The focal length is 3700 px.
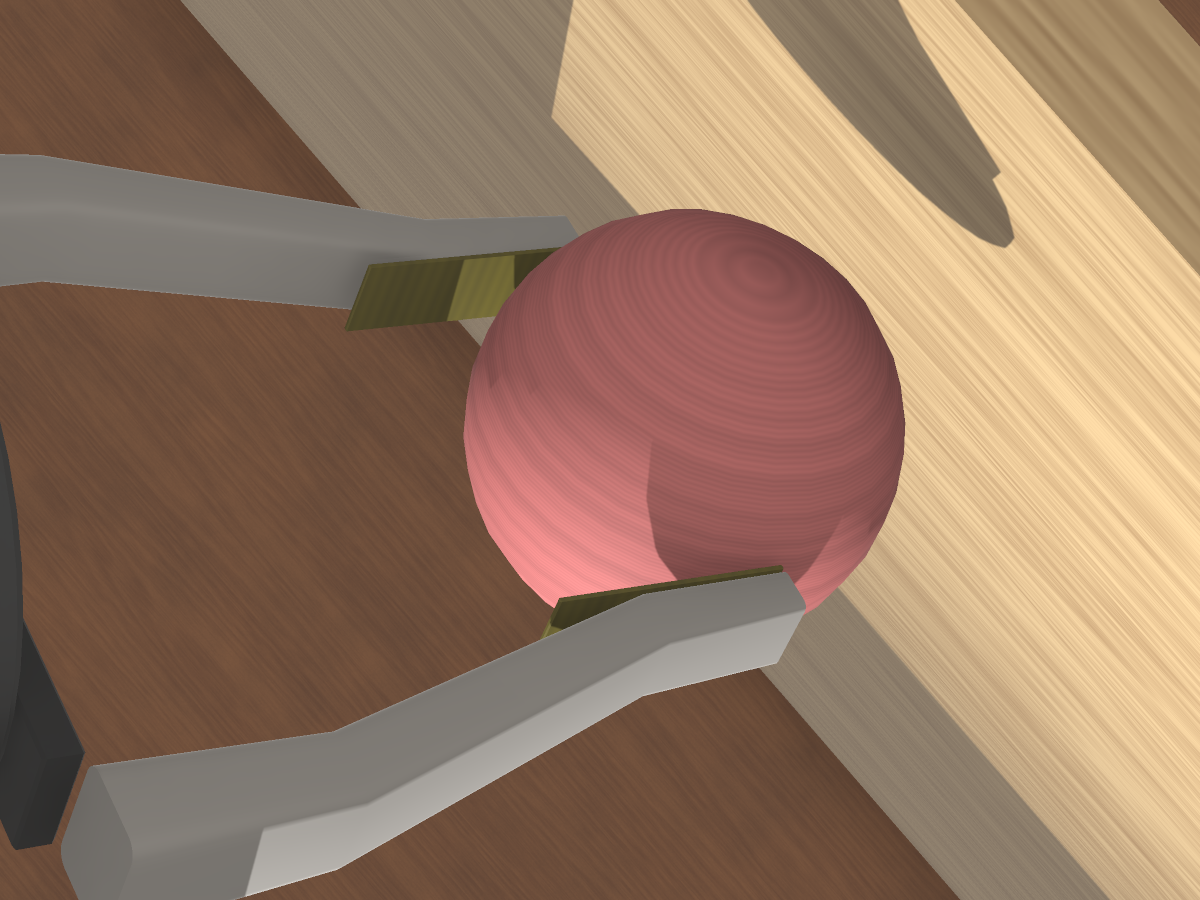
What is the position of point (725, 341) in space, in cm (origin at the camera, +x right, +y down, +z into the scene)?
(1.8, -1.6, 53.0)

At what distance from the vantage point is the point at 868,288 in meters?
0.699

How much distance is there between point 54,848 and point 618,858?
10.32 inches

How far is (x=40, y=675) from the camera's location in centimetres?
47.2

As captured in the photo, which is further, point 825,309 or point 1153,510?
point 1153,510

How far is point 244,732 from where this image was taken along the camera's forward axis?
1724 mm

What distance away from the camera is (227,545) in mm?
1733

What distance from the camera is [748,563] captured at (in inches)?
21.07

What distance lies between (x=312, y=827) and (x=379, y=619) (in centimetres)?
125.7

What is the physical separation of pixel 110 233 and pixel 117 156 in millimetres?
1223

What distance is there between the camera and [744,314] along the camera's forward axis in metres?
0.533

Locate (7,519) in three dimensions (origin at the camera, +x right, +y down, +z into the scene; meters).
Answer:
(-0.074, 0.009, 0.459)

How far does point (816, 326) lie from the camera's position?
0.538m

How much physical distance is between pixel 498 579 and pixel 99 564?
187mm

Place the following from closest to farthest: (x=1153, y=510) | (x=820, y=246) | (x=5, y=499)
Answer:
(x=5, y=499) < (x=1153, y=510) < (x=820, y=246)

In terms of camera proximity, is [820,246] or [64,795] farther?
[820,246]

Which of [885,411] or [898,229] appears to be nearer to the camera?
[885,411]

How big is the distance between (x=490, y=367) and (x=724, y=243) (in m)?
0.039

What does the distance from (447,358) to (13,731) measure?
1.275 metres

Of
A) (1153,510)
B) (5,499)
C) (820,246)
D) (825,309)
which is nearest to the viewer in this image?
(5,499)

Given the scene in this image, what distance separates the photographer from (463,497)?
173.6cm

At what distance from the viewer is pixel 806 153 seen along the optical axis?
2.137ft

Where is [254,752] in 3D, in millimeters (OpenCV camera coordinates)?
(-44, 39, 475)
